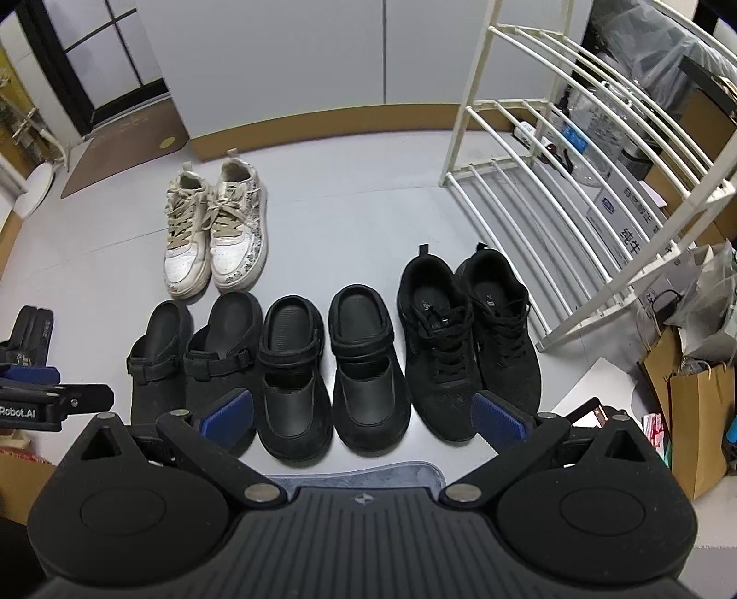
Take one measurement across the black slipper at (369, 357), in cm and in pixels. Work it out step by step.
True span ≈ 25.9 cm
Edges: (366, 286), (373, 451)
Span in pixels = √((373 - 366)² + (451 - 286)²) = 165 px
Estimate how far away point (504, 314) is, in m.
0.502
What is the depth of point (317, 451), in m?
0.459
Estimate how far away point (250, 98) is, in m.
0.647
